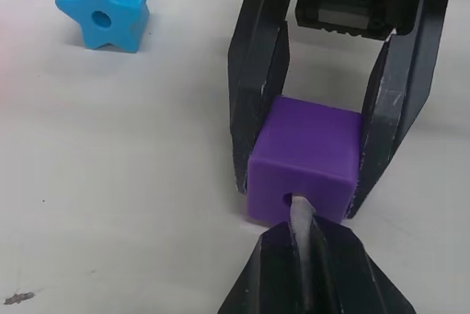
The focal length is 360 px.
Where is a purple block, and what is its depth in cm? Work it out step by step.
Position in the image: (305, 159)
Edges: (250, 155), (357, 178)
Span in the image = √((357 − 250)² + (178 − 155)²) = 109 px
Real span ≈ 2.9 cm
Distance = focal length × real span ÷ span in the image = 360 × 2.9 ÷ 109 = 9.6 cm
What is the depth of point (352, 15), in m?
0.126
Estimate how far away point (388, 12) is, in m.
0.119
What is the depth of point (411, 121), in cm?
10.0
